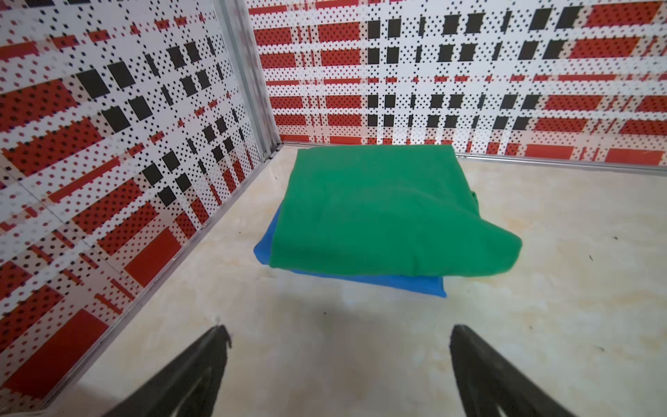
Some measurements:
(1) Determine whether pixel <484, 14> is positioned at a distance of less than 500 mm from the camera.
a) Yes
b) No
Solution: a) Yes
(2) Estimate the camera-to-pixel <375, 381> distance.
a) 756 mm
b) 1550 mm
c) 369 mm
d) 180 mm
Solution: d) 180 mm
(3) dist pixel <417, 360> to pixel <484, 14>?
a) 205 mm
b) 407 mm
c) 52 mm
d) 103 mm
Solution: b) 407 mm
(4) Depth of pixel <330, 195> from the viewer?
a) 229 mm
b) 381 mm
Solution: a) 229 mm
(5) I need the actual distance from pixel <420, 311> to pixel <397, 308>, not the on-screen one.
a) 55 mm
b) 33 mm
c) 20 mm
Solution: c) 20 mm
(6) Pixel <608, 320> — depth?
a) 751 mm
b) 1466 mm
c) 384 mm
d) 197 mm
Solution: d) 197 mm
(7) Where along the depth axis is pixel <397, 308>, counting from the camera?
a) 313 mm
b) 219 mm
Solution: b) 219 mm
